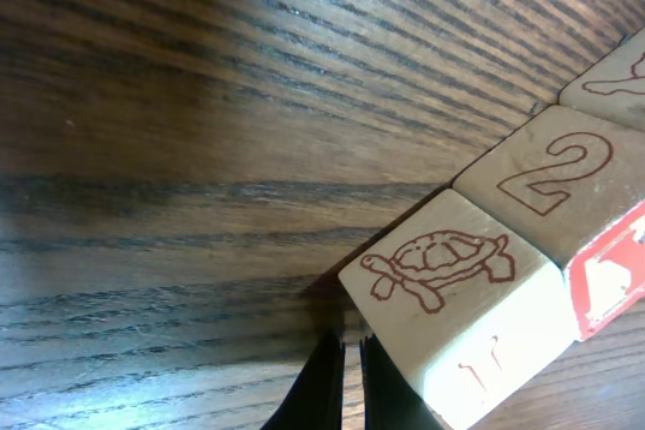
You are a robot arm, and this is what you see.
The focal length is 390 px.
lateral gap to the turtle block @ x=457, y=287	Right: 0.8 inches
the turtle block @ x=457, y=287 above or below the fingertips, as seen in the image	Above
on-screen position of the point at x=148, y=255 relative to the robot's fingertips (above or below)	Above
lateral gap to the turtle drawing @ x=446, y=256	Right: 0.8 inches
